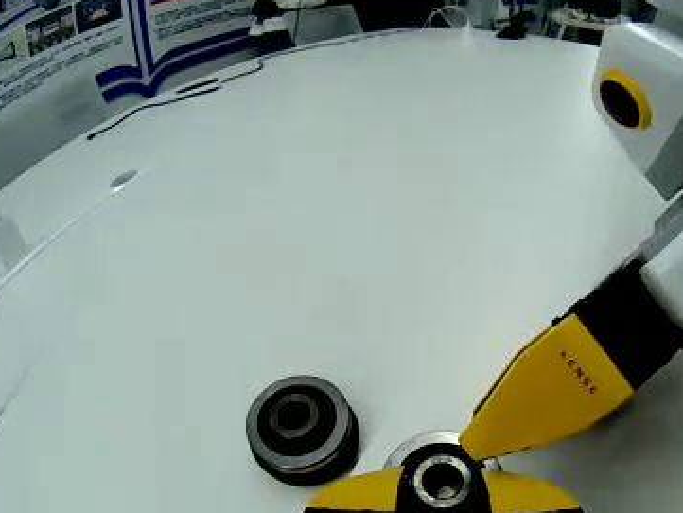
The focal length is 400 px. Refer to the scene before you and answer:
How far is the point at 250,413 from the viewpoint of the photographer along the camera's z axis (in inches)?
5.79

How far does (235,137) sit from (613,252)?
17.28 inches

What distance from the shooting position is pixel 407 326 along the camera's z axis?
0.643 feet

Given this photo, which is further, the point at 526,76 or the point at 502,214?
the point at 526,76

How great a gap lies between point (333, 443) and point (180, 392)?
95 mm

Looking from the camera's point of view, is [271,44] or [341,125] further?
[271,44]

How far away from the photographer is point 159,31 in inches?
74.66

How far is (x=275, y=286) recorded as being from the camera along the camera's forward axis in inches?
9.35

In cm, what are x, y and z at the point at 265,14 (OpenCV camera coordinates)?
(-34.8, -93.9, 135.7)

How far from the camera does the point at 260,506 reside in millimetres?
133

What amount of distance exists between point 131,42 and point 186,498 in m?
2.383

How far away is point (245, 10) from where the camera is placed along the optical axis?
2282mm

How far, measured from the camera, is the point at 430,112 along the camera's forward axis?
0.463 m

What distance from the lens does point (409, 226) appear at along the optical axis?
0.874 feet

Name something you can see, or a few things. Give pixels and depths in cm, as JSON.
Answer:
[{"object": "small metal wheel", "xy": [443, 483], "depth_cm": 11.6}]

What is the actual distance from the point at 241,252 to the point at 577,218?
0.238m

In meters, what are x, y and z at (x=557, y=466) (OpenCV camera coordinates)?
(0.079, 0.081, 0.122)

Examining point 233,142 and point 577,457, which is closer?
point 577,457
